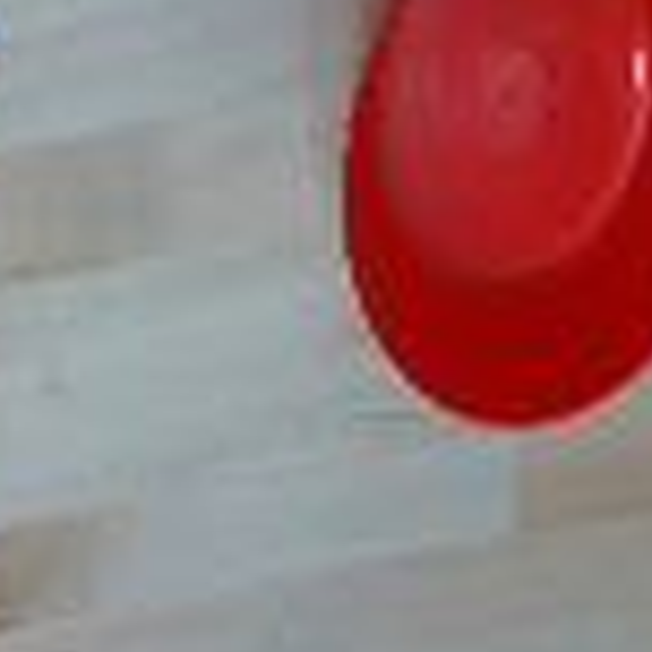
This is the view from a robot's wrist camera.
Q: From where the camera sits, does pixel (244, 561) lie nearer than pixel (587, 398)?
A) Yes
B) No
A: B
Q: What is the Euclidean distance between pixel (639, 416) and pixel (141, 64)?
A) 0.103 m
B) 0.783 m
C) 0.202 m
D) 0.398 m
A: C
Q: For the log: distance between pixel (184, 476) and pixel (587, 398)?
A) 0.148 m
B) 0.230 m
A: A
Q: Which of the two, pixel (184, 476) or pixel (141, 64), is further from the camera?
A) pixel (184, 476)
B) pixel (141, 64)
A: A
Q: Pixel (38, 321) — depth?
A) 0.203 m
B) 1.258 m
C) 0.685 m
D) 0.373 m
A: D
